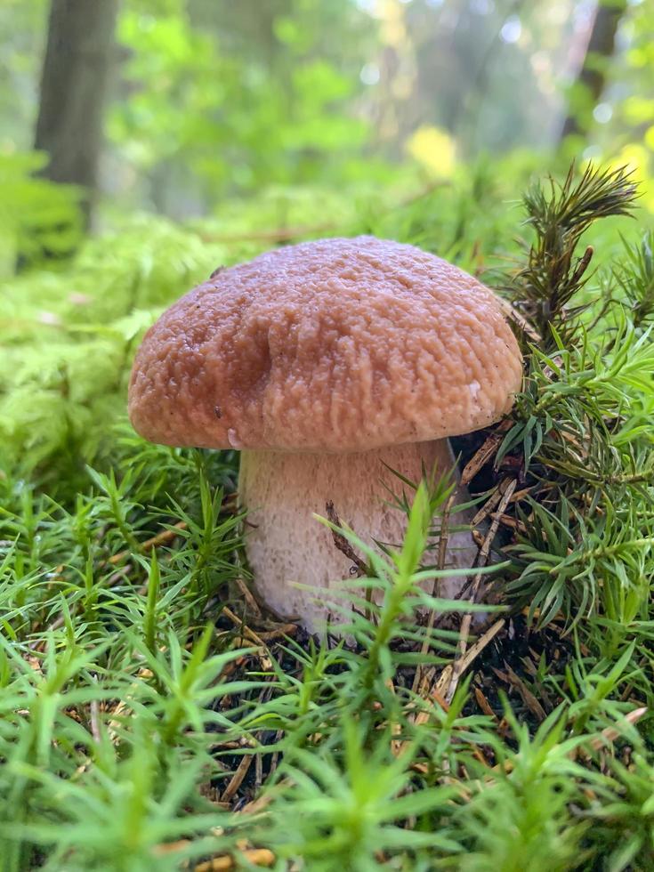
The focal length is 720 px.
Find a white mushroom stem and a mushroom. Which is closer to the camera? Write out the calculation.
White mushroom stem: at (354, 504), depth ~ 17.2 cm
Mushroom: at (327, 394), depth ~ 14.3 cm
Comparison: 14.3 < 17.2
Answer: mushroom
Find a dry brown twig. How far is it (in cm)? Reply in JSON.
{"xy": [477, 582], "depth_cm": 15.4}
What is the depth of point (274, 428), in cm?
14.7
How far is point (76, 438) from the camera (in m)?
0.220
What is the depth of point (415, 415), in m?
0.142
